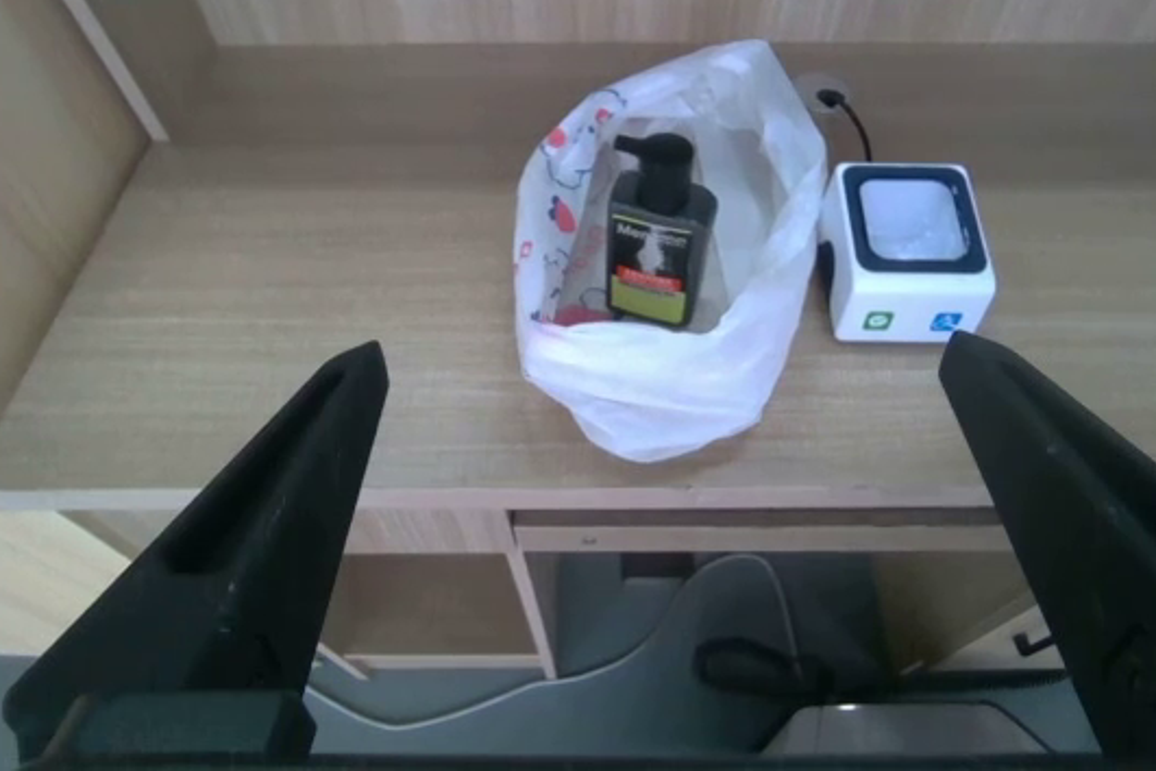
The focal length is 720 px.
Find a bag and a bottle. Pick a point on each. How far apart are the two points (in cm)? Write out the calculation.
Bag: pixel (665, 390), depth ≈ 38.3 cm
Bottle: pixel (665, 205), depth ≈ 40.5 cm
Offset across the image ≈ 10.4 cm
Depth offset = 40.5 − 38.3 = 2.2 cm
Distance = √(offset across the image² + depth offset²) = √(10.4² + 2.2²) = 10.6 cm
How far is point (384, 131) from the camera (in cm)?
60.1
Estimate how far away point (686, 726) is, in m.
0.972
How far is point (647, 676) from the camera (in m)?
1.009
